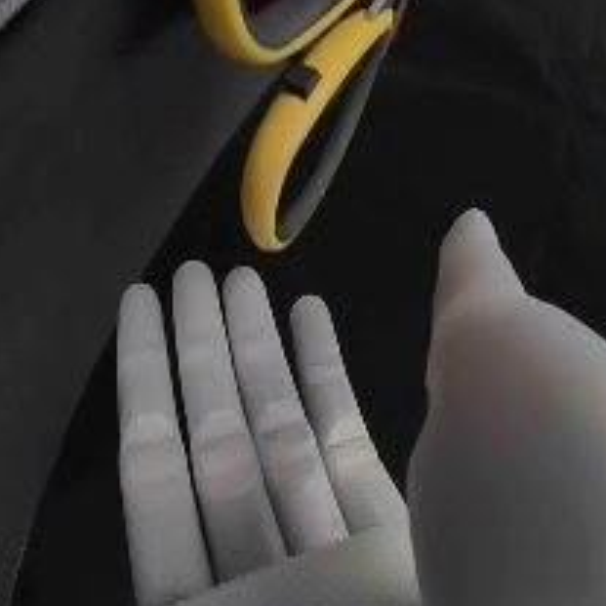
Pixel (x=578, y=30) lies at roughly 802 millimetres from the camera.
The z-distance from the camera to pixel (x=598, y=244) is 616 millimetres.
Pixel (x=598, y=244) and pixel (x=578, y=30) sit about 574 millimetres from each other.
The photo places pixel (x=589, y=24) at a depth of 809 millimetres.
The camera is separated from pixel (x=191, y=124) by 247 millimetres.
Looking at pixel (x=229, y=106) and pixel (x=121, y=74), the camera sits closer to pixel (x=121, y=74).
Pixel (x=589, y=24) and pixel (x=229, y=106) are 1121 millimetres apart.
